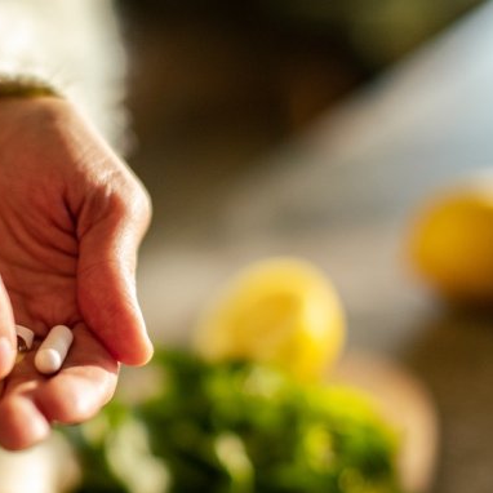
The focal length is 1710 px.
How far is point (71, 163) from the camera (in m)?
0.526
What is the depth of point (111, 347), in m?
0.484
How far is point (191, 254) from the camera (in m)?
1.019
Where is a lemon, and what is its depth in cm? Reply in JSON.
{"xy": [275, 318], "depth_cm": 80.9}
